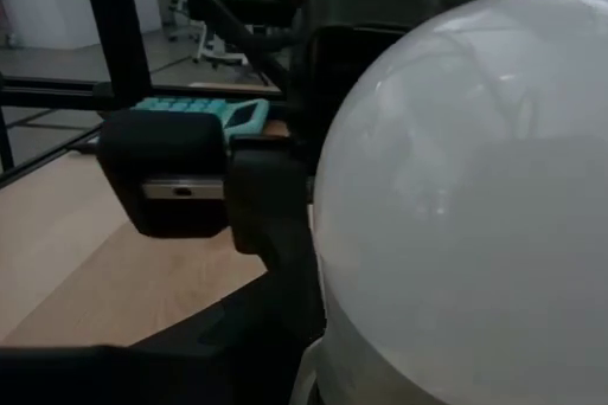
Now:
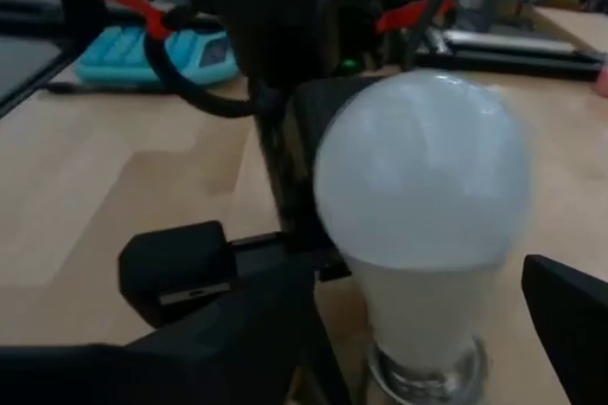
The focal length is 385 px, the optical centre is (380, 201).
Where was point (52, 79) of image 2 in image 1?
[87, 142]
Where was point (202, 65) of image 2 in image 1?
[225, 127]
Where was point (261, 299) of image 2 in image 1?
on the gripper
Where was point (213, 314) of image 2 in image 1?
on the gripper
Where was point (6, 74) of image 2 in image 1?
[47, 139]
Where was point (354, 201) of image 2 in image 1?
moved
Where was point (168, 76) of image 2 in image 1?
moved
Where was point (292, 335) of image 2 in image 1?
on the gripper
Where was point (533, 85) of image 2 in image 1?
hidden
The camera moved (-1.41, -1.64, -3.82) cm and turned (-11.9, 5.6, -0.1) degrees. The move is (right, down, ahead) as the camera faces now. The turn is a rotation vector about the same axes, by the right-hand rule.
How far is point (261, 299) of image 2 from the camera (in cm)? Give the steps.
Match in image 1: it moves with the camera, so can't triangulate
Depth by eye ≈ 7.5 cm
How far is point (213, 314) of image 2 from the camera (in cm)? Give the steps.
Match in image 1: it moves with the camera, so can't triangulate
Depth by eye ≈ 6.9 cm
